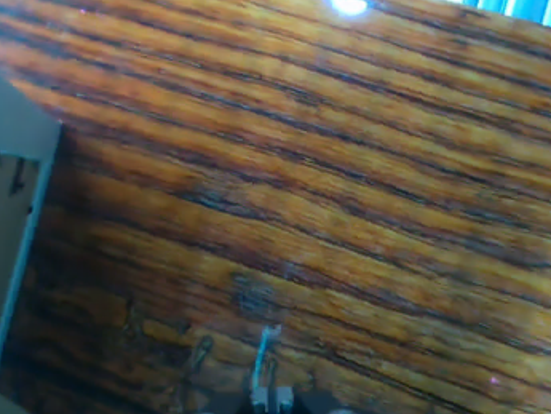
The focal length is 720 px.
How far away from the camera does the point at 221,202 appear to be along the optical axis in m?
0.499

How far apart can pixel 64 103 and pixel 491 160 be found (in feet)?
0.968

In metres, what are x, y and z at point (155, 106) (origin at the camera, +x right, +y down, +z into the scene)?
(-0.083, -0.069, 0.498)

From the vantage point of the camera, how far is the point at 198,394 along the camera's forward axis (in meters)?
0.507

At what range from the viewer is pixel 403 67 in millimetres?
488

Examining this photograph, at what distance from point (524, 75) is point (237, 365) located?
0.914 feet

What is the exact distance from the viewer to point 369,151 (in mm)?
492

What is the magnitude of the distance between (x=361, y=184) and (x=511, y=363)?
0.160 m

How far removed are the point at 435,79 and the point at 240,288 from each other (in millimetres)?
196

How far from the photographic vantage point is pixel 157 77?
1.631 feet

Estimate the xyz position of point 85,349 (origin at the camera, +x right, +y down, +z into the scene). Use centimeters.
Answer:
(-13.3, 10.0, 51.0)

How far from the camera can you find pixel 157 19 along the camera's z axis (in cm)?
49.5

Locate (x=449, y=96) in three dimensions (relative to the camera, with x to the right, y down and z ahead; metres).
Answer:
(0.118, -0.075, 0.487)

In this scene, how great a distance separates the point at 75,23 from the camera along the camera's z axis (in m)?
0.498

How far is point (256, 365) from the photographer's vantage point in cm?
50.4

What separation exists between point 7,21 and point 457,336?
1.240ft

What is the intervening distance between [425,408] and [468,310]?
0.074m

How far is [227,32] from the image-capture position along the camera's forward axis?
49.3 centimetres
